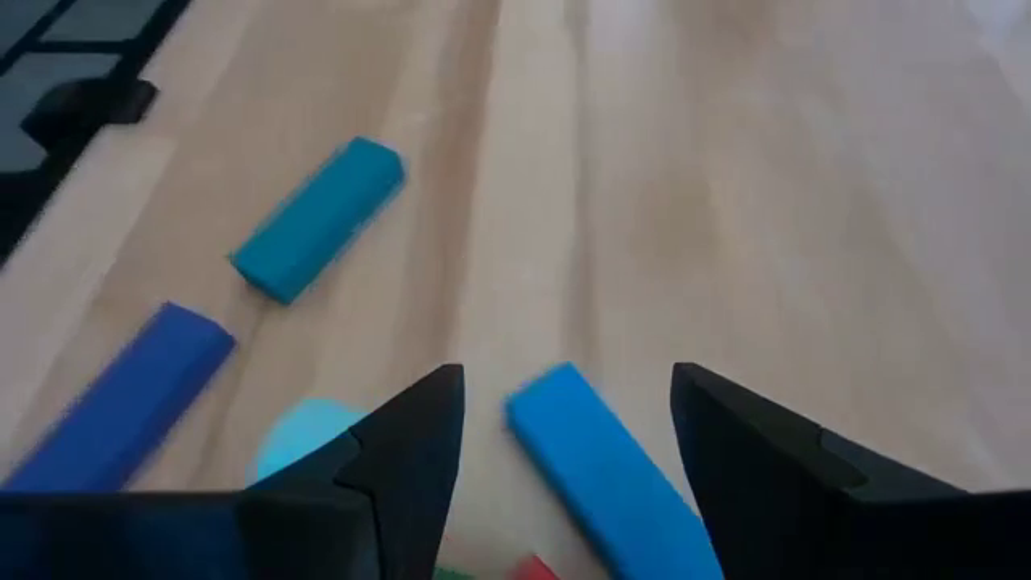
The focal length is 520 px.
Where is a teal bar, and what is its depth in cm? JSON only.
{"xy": [314, 218], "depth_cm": 19.0}
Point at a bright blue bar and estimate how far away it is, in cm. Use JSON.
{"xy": [604, 468], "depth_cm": 13.9}
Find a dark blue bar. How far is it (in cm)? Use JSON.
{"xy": [137, 395], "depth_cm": 15.7}
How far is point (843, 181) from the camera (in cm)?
20.8
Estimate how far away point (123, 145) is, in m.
0.238
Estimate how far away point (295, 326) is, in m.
0.183
